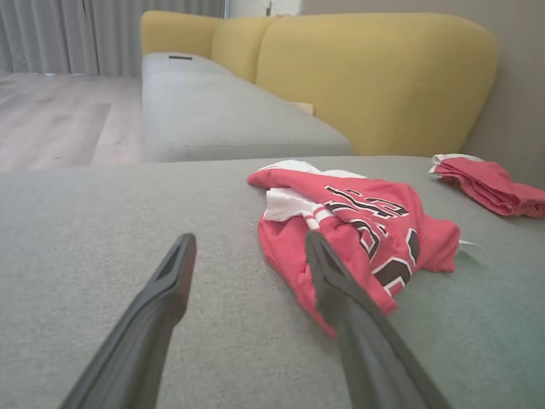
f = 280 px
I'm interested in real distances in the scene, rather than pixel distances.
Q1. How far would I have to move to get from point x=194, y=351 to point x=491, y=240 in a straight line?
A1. Going straight from point x=194, y=351 to point x=491, y=240 covers 38.6 cm.

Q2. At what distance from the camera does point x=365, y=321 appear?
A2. The camera's distance to point x=365, y=321 comes out to 6.8 cm.

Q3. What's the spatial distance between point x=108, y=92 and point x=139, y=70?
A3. The distance from point x=108, y=92 to point x=139, y=70 is 105.2 cm.

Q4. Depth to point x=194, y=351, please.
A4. The distance between the lens and point x=194, y=351 is 17.8 cm.

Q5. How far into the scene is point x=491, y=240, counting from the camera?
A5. The z-distance from the camera to point x=491, y=240 is 36.8 cm.

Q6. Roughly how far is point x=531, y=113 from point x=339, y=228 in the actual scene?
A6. The distance separating point x=531, y=113 and point x=339, y=228 is roughly 86.7 cm.

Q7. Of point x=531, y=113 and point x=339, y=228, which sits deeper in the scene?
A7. Of point x=531, y=113 and point x=339, y=228, the one farther from the camera is point x=531, y=113.

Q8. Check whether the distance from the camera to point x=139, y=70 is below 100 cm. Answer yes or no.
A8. no

